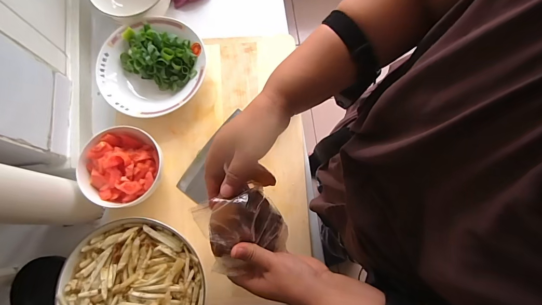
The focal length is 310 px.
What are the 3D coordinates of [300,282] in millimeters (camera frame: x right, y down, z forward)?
(34, 149, 351)

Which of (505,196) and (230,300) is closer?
(505,196)

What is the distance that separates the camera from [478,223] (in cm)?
22.3

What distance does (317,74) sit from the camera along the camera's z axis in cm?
33.0

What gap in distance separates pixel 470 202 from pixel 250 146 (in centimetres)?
20.8

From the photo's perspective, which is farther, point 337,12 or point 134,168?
point 134,168

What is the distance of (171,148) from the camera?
0.56 metres

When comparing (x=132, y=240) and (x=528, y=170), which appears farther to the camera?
(x=132, y=240)

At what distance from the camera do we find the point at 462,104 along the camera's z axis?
22.5 centimetres

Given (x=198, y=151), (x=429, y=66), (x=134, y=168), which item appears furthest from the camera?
(x=198, y=151)

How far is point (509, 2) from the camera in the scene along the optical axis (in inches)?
7.52

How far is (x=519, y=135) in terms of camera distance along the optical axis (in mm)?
182

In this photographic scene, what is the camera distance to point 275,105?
333 millimetres

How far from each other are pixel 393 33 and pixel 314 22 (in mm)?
1524

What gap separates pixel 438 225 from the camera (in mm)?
271

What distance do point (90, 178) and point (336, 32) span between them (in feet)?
1.44

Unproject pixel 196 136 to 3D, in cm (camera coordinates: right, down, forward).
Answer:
(-13.6, -3.0, 55.8)

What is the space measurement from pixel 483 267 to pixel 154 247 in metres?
0.39

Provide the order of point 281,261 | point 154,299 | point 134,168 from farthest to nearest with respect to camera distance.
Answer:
1. point 134,168
2. point 154,299
3. point 281,261

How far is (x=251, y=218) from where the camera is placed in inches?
14.18

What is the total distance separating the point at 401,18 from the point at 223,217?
0.946 feet

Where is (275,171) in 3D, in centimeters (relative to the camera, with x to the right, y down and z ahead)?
(0.8, 3.4, 54.8)

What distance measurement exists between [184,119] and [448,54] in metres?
0.45
